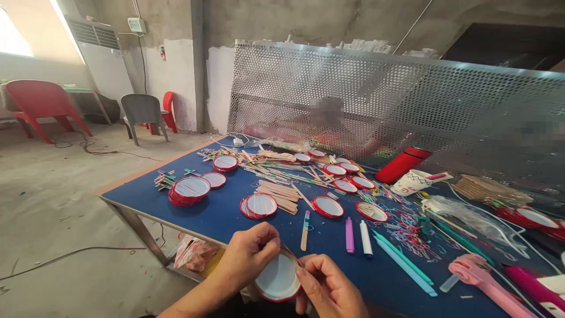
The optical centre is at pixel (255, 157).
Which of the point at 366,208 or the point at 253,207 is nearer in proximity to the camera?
the point at 253,207

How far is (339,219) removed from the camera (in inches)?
13.23

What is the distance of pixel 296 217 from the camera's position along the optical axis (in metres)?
0.322

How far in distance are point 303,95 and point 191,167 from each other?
3.151 meters

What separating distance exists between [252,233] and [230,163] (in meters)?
0.268

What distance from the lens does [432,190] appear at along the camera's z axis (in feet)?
2.380

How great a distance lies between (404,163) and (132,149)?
2591 mm

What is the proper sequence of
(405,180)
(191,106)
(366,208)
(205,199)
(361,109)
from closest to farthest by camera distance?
(205,199) → (366,208) → (405,180) → (361,109) → (191,106)

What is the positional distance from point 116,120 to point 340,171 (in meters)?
3.521

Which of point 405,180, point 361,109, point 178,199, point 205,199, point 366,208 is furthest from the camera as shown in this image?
point 361,109

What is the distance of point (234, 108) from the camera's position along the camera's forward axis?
26.67 inches

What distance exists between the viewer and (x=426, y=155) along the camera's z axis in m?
0.462

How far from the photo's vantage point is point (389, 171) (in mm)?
535

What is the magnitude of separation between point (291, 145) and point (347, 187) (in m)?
0.315

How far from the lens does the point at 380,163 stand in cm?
67.9

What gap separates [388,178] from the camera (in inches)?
21.15

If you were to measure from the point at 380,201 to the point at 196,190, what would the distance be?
21.18 inches

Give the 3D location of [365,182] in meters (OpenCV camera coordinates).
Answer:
(0.385, 0.116, 0.487)

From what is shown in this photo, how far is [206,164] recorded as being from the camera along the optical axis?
0.460 m

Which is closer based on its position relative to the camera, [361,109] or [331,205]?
[331,205]

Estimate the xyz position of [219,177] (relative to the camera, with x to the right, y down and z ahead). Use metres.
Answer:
(-0.100, 0.074, 0.391)

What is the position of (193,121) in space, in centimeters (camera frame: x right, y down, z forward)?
(-110.9, -84.6, 251.1)
